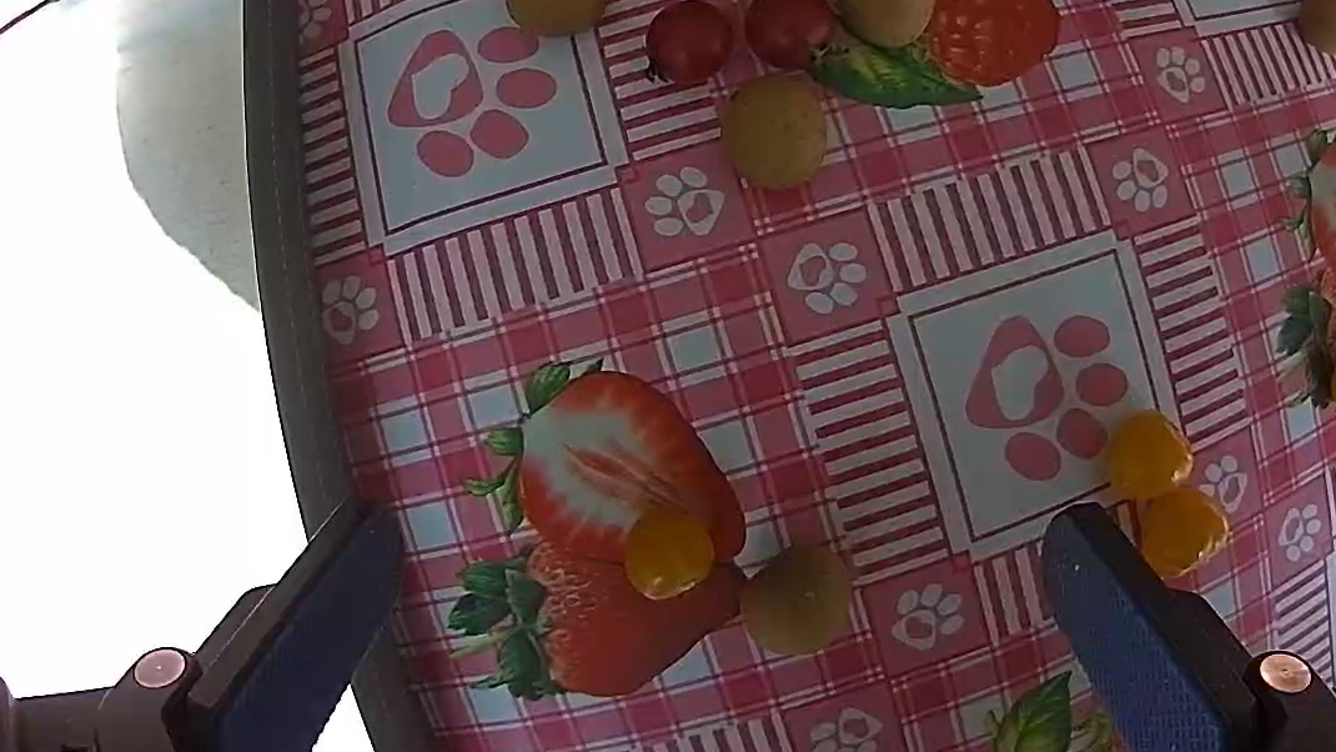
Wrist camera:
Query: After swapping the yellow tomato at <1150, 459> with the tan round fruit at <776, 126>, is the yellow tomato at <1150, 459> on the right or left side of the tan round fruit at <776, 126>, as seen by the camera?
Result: left
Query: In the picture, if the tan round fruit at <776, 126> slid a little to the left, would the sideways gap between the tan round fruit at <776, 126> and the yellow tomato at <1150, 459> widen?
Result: yes
